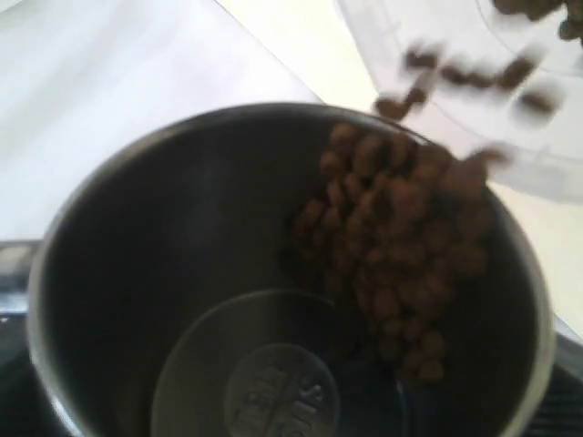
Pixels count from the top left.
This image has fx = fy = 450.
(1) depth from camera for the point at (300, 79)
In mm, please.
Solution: approx. 602 mm
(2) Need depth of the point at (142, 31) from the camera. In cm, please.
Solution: approx. 64.7 cm
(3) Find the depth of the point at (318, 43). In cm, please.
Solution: approx. 48.2 cm
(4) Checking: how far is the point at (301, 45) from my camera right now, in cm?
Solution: approx. 51.9 cm
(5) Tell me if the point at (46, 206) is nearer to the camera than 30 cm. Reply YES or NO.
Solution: NO
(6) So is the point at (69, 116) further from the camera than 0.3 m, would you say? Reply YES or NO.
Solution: YES
